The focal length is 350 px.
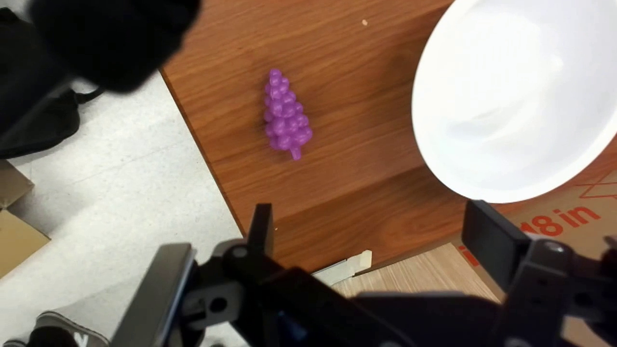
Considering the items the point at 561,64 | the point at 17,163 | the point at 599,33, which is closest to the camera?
the point at 599,33

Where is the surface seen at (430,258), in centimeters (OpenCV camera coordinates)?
(14.1, 9.7, 41.2)

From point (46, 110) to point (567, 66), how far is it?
1020mm

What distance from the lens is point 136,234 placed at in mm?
1156

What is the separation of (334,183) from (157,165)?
0.860 metres

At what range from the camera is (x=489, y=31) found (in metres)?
0.333

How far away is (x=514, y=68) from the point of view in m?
0.351

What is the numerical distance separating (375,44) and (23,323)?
1.502 metres

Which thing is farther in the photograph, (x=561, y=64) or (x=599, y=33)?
(x=561, y=64)

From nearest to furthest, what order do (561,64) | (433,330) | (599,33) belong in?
(433,330) < (599,33) < (561,64)

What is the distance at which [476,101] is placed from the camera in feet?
1.181

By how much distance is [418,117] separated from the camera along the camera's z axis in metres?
0.294

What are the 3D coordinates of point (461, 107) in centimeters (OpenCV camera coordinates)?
(15.4, -6.9, 36.0)

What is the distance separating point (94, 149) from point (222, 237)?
472 mm

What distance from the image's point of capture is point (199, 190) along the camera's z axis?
1.132 m

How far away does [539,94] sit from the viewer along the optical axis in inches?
14.06

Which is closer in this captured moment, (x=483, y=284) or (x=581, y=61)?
(x=581, y=61)

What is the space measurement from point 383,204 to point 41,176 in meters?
1.085

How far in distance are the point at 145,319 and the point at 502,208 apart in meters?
0.437

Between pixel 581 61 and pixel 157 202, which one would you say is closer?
pixel 581 61

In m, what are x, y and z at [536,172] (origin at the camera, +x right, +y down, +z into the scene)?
(0.220, -0.003, 0.344)

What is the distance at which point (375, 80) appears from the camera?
0.341 metres

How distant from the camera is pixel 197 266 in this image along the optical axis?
0.110m
